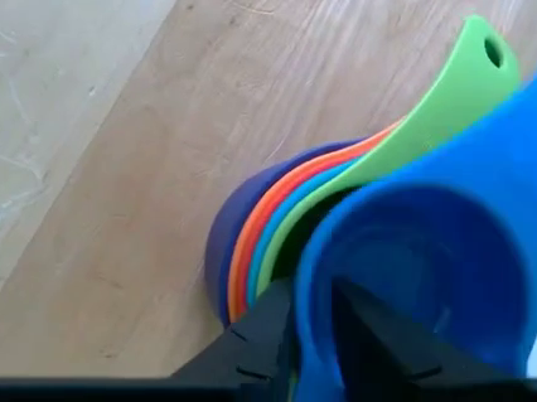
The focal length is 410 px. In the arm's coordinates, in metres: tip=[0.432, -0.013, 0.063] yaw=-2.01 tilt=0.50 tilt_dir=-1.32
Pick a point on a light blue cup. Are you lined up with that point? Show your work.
Light blue cup: at (435, 277)
Where the gripper would land: (312, 301)
Gap right in the picture ≈ 0.036 m
Gap up in the picture ≈ 0.006 m
Picture right, in the arm's axes = (cos(yaw), sin(yaw)) = (cos(-2.01), sin(-2.01)) = (-0.425, -0.905)
Picture up, in the arm's axes = (-sin(yaw), cos(yaw)) = (0.905, -0.425)
Move = gap right × picture right + gap up × picture up = 0.036 × (-0.425, -0.905) + 0.006 × (0.905, -0.425) = (-0.010, -0.035) m
Goal = tip + move = (0.432, -0.013) + (-0.010, -0.035) = (0.422, -0.048) m
Length of the move = √((-0.010)² + (-0.035)²) = 0.036 m
Lined up (within 0.02 m)? 0.036 ≥ 0.02, so no
